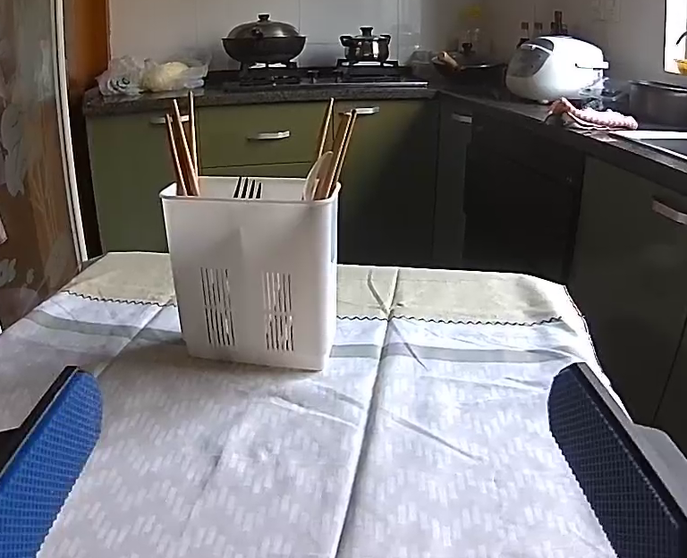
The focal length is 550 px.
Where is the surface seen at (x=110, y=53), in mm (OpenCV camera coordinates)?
(-995, -949, 2061)

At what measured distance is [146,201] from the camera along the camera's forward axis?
185.6 centimetres

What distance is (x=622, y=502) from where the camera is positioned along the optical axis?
3.16 inches

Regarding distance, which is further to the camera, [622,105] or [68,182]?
[68,182]

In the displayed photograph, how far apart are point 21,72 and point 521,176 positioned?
134.6 centimetres

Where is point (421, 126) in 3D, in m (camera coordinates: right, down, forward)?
(0.288, -0.550, 1.942)

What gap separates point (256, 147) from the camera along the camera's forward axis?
6.104 feet

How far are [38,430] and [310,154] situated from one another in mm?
1886

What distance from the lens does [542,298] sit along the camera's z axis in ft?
1.965

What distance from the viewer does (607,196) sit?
1.084m

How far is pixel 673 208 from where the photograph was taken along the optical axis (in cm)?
89.1

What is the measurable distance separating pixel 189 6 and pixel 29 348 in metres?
2.018

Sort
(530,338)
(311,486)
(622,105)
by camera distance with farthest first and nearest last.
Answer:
(622,105) → (530,338) → (311,486)

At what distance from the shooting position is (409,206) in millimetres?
2081

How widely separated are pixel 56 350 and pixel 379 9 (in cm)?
220.2

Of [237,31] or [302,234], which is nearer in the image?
[302,234]

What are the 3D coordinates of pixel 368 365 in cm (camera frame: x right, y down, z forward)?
(2.3, 7.7, 49.0)

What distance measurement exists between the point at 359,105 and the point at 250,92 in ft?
1.265

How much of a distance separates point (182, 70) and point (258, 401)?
5.958ft

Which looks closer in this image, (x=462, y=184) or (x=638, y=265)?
(x=638, y=265)

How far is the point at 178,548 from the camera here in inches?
11.86

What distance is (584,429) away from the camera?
9.7 centimetres

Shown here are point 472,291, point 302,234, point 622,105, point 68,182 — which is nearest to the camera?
point 302,234
